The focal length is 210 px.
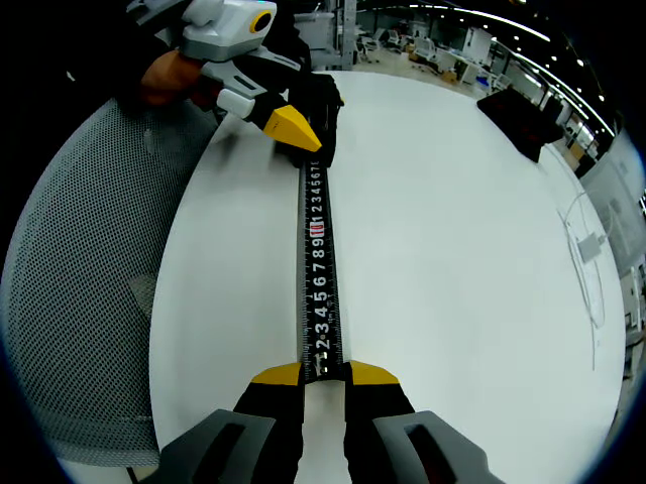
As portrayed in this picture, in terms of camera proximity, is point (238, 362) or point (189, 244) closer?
point (238, 362)

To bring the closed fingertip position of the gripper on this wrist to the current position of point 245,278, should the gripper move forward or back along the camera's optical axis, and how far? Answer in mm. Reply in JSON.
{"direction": "forward", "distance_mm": 27}

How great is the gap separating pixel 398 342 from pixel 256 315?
0.10 m

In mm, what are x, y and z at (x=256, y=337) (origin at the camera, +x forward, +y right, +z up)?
(134, -46, -55)

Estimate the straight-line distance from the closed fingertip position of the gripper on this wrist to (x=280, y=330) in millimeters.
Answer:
38

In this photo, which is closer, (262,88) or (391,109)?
(262,88)

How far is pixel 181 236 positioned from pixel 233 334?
10.9 cm

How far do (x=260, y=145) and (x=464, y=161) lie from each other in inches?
10.37

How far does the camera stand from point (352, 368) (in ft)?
0.31

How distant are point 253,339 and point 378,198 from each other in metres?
0.15

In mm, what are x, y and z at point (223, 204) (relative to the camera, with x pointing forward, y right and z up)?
(184, -97, 50)

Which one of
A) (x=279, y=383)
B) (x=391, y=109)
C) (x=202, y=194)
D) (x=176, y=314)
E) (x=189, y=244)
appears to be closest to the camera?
(x=279, y=383)

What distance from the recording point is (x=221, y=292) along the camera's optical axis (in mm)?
147

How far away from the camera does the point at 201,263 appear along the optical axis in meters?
0.16

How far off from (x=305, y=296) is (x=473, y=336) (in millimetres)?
136

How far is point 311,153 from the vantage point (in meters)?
0.18

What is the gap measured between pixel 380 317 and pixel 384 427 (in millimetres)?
93

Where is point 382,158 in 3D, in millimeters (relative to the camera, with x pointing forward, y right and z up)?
(211, 63, 107)

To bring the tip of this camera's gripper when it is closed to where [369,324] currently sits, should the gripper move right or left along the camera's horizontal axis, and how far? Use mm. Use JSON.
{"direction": "right", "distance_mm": 27}

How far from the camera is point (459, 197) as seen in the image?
0.627ft

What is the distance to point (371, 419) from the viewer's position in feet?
0.18

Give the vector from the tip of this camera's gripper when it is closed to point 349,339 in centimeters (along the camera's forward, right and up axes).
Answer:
(0.9, 1.3, 0.7)

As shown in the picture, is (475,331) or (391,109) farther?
(391,109)

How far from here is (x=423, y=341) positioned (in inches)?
5.21

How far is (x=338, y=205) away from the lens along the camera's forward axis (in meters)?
0.18

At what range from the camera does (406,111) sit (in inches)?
10.65

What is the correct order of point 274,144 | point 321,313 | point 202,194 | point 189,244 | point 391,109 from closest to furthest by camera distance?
point 321,313 < point 189,244 < point 202,194 < point 274,144 < point 391,109
